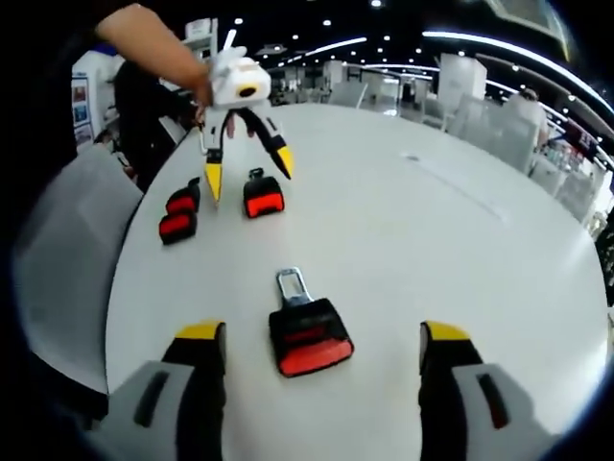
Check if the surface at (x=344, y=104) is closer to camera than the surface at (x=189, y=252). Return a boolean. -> False
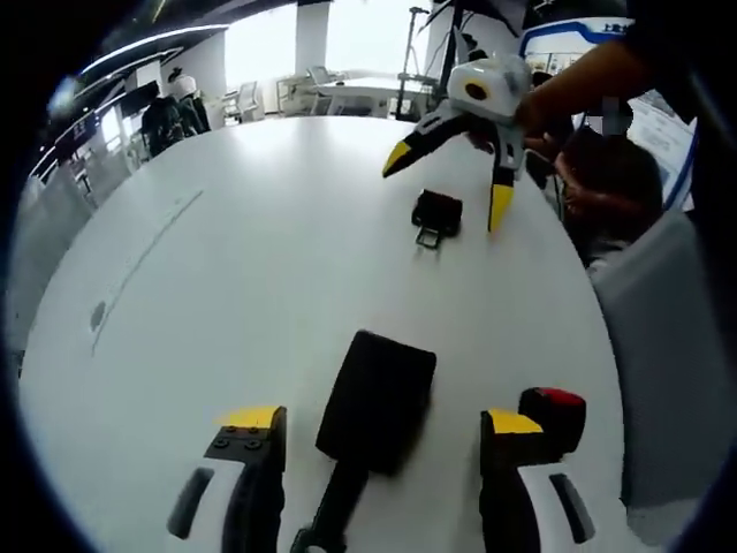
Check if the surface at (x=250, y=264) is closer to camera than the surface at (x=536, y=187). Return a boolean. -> True
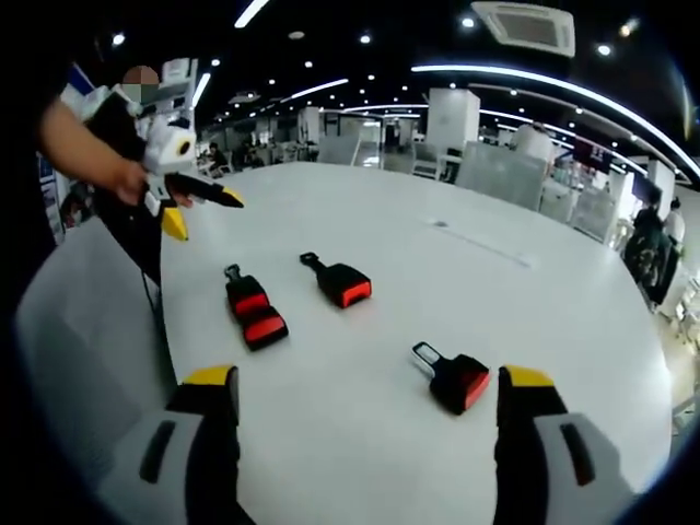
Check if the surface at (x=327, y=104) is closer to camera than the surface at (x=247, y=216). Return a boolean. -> False
